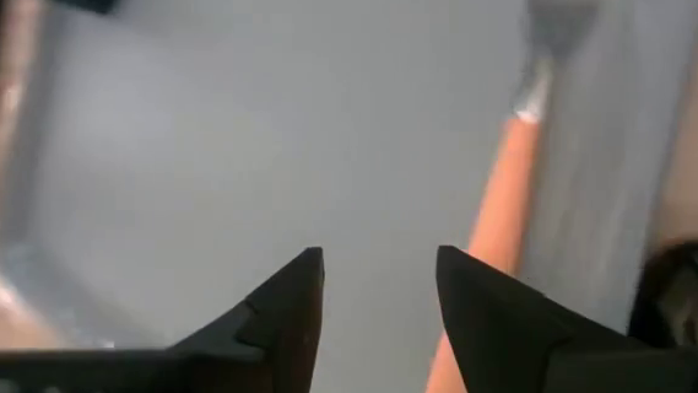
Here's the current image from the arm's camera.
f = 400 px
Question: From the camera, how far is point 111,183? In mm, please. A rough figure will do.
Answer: 277

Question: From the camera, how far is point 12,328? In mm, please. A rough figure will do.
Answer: 349

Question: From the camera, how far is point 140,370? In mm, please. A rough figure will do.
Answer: 33

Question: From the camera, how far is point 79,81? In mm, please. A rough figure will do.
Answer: 317

